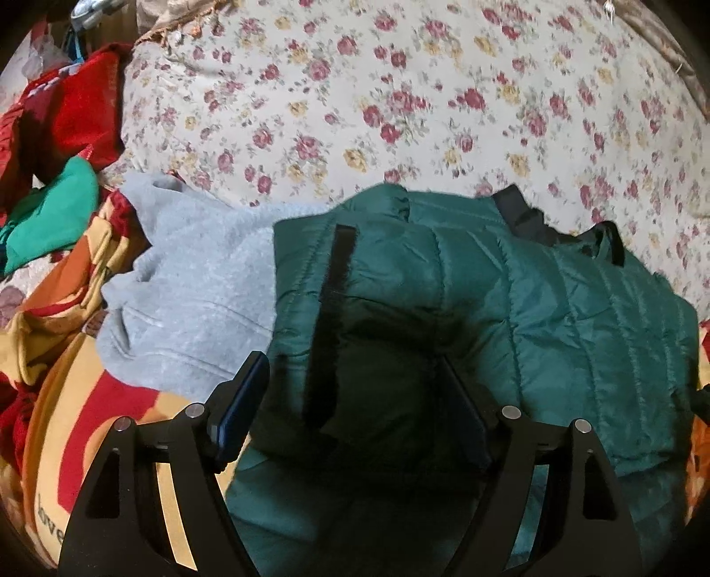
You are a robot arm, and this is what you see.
> Tell me: the spot at pixel [498, 436] or the spot at pixel [543, 178], which is nearer the camera?
The spot at pixel [498, 436]
> Tell me: the spot at pixel [428, 483] or the spot at pixel [554, 134], which is nearer the camera?
The spot at pixel [428, 483]
> Tell me: the spot at pixel [455, 386] or the spot at pixel [549, 256], which is nearer the camera?
The spot at pixel [455, 386]
> Please tell me the depth of the spot at pixel [427, 277] as seen from the camera. Answer in centimetres.
12.9 cm
